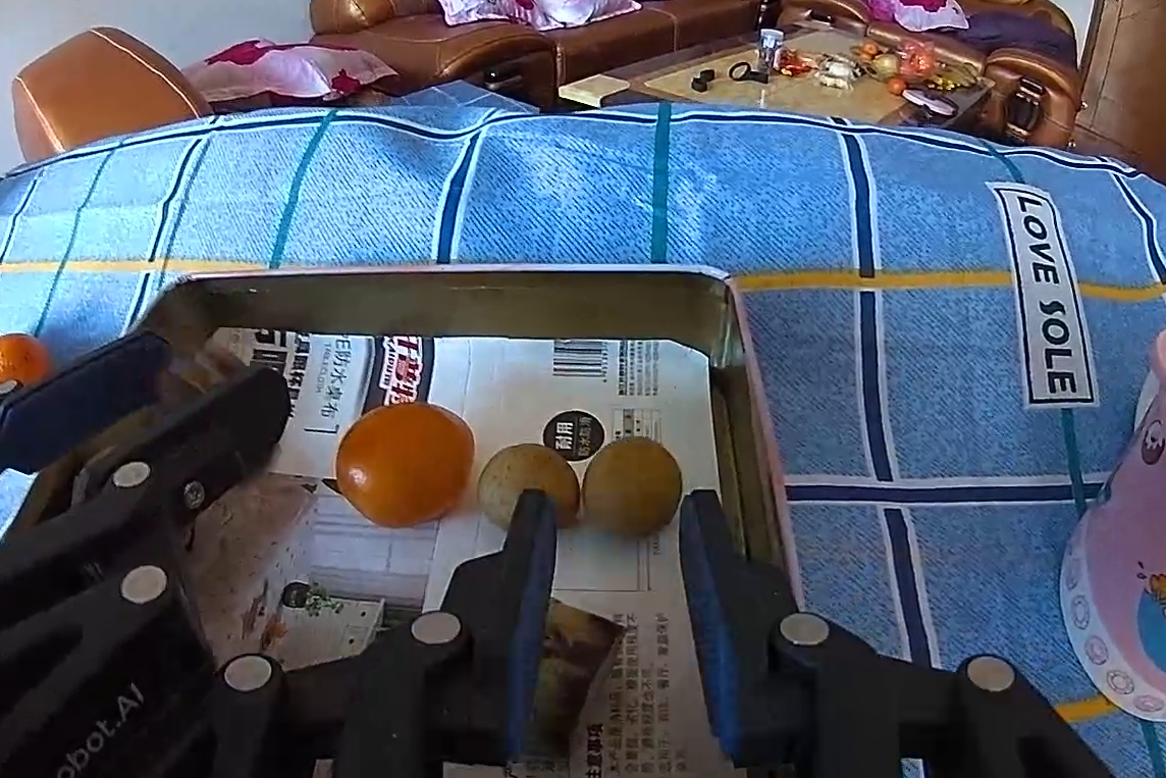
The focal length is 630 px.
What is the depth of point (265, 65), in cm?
113.8
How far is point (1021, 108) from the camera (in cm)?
223.5
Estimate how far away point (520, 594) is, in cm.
8.5
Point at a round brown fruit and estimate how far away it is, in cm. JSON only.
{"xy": [630, 483], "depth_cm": 15.9}
